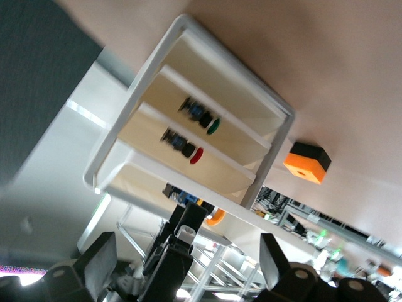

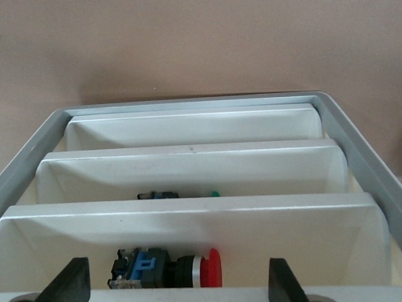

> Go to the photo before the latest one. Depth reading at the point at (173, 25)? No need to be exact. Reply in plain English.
Somewhere near 0.36 m.
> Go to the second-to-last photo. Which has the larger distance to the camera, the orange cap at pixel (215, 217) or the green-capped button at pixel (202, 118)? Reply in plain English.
The green-capped button.
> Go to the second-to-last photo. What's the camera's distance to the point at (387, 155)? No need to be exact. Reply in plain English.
0.43 m.
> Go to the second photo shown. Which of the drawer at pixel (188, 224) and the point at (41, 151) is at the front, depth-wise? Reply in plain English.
The drawer at pixel (188, 224).
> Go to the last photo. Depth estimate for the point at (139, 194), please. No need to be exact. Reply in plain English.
That's 0.29 m.
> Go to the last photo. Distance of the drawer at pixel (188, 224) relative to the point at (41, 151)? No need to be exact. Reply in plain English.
Around 0.15 m, point to point.
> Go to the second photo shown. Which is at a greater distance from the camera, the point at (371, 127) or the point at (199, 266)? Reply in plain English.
I think the point at (371, 127).
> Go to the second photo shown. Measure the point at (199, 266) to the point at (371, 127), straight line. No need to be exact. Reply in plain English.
The distance is about 0.25 m.
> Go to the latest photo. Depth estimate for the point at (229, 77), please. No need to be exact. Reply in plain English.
Maybe 0.31 m.
